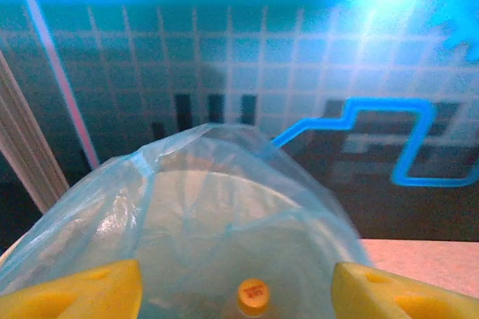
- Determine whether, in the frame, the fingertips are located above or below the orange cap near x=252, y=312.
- above
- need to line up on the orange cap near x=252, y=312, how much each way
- right by 1.5 centimetres; down by 16.5 centimetres
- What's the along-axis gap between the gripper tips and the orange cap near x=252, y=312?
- about 11.5 centimetres
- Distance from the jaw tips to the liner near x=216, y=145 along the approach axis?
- about 18.5 centimetres
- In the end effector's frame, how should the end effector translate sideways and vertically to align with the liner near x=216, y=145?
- left by 1.8 centimetres; down by 3.7 centimetres
